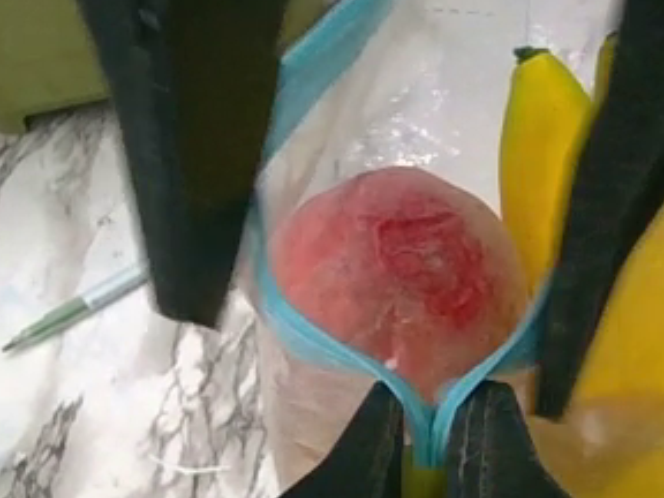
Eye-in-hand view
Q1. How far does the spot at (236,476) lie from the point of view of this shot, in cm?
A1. 45

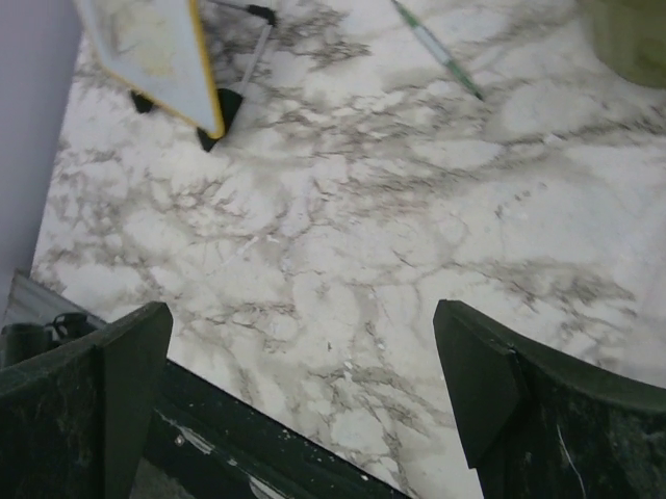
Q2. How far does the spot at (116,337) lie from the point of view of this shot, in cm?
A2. 11

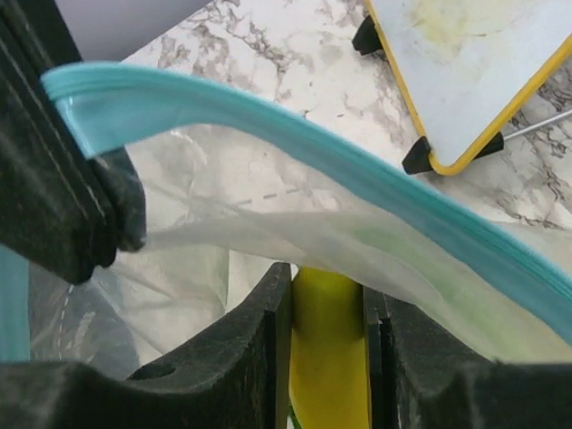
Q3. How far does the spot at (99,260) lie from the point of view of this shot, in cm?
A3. 8

